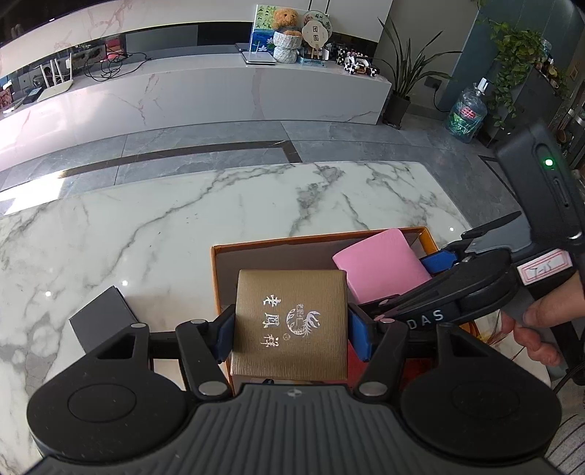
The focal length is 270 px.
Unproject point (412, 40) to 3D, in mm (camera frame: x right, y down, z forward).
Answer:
(760, -1301, 1255)

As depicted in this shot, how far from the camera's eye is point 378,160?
1.281m

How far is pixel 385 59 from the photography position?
136.3cm

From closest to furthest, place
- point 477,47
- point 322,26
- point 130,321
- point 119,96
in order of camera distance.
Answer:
point 130,321
point 119,96
point 322,26
point 477,47

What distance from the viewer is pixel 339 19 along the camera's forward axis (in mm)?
1107

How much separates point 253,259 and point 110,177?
1.018m

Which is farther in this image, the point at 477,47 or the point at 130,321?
the point at 477,47

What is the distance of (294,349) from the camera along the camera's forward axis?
0.123 meters

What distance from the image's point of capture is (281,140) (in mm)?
1214

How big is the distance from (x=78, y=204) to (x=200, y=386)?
1.407 ft

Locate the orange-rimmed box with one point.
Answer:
(219, 277)

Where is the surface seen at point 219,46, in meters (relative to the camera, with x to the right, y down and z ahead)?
(-0.395, -1.054, 1.142)

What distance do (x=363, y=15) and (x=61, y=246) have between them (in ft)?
5.557

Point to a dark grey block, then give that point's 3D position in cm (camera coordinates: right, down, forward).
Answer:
[100,318], at (-19.6, 7.6, 21.9)

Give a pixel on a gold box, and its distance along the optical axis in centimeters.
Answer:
(290, 325), 12.7 centimeters

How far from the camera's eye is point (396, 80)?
137.3 cm

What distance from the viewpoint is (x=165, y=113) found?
3.545 feet

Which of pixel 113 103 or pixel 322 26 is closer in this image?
pixel 113 103

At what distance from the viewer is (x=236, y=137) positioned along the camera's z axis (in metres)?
1.172

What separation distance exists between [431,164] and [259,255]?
1.513 metres
